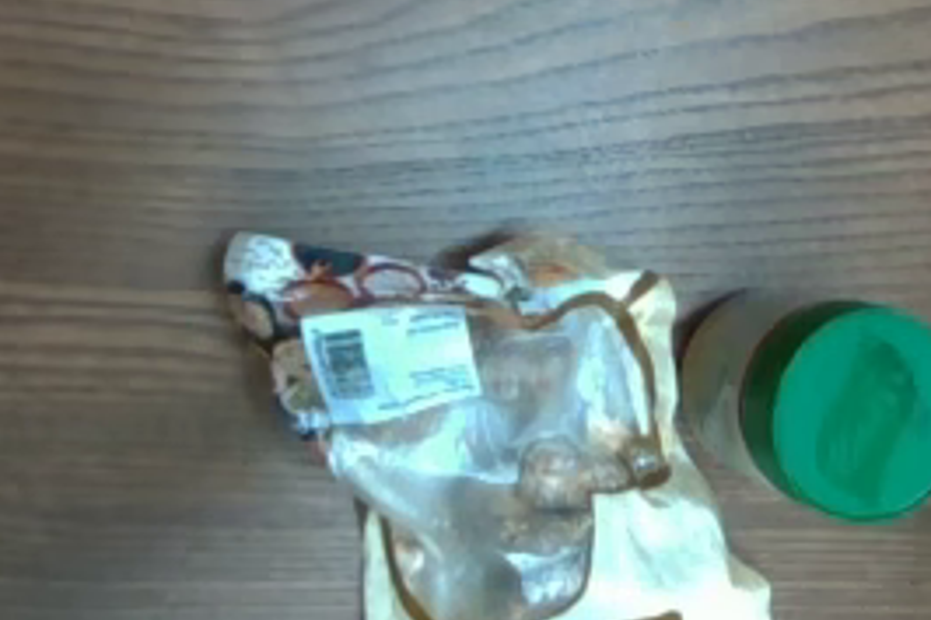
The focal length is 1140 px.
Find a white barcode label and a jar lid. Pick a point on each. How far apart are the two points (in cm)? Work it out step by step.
White barcode label: at (393, 355), depth ~ 34.6 cm
Jar lid: at (852, 387), depth ~ 34.1 cm
Offset in the image plane ~ 13.8 cm
Depth offset = 34.6 - 34.1 = 0.5 cm
Distance = sqrt(offset in the image plane**2 + depth offset**2) = sqrt(13.8**2 + 0.5**2) = 13.8 cm
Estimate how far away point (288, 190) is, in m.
0.376
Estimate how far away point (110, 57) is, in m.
0.359
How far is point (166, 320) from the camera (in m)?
0.370
